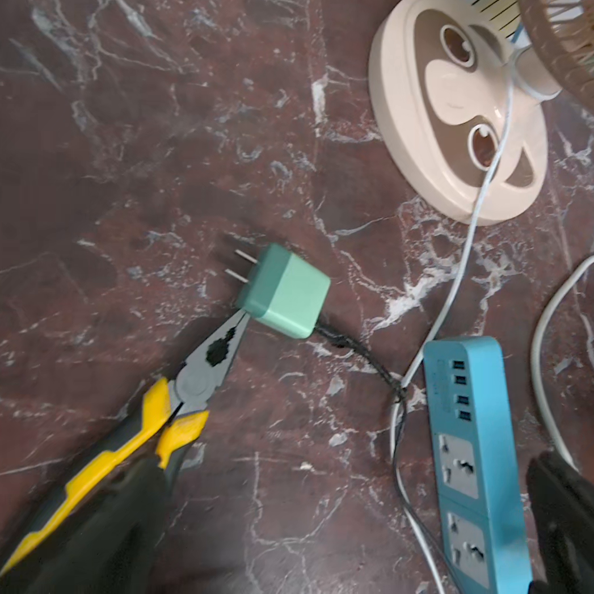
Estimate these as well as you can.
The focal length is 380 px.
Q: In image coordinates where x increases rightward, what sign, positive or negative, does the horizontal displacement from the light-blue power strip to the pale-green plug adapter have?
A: negative
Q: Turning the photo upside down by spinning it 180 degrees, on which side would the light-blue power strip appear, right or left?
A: left
